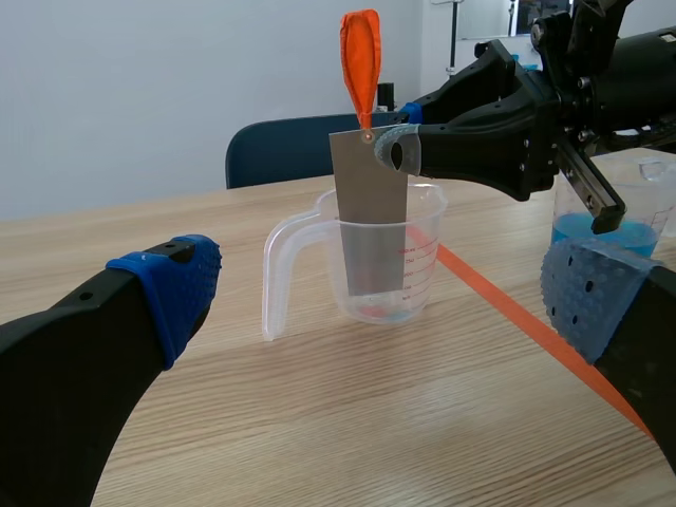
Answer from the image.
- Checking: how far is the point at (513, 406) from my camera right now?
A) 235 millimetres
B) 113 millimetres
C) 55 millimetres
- A
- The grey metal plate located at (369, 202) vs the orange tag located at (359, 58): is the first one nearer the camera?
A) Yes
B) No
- B
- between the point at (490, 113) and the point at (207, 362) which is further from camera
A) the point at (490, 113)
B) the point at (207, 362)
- B
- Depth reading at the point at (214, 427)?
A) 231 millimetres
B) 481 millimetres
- A
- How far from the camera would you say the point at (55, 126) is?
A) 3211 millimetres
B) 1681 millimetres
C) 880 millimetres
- C
